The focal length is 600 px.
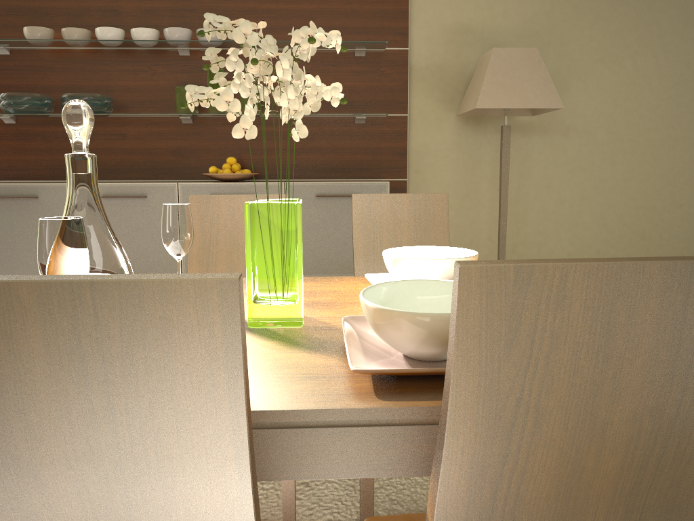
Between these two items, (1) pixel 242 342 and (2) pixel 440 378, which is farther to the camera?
(2) pixel 440 378

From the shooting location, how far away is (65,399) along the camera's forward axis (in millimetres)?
500

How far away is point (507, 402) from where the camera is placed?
59 centimetres

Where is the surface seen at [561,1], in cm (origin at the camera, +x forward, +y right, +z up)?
(380, 136, 164)

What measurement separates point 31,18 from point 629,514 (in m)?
4.08

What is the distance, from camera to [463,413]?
59 centimetres

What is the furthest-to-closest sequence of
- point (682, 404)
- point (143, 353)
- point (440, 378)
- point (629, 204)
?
point (629, 204) > point (440, 378) > point (682, 404) > point (143, 353)

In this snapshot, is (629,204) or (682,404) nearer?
(682,404)

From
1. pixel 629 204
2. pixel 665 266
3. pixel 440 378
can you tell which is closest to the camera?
pixel 665 266

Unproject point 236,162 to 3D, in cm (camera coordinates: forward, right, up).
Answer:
(361, -67, 59)

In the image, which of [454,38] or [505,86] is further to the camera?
[454,38]

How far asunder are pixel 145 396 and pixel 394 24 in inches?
143

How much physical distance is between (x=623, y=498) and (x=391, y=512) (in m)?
1.41

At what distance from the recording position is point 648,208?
4023 millimetres

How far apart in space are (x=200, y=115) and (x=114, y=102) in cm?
61

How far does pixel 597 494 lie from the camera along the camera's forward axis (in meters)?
0.66

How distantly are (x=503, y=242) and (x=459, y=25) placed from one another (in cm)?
140

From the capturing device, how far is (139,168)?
149 inches

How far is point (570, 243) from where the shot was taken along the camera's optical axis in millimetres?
4032

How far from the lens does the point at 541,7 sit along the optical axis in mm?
3799

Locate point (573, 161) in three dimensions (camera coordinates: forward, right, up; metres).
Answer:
(3.95, 1.49, 0.65)

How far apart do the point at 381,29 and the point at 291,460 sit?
3.40 meters

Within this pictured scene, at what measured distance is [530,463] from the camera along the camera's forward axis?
62cm
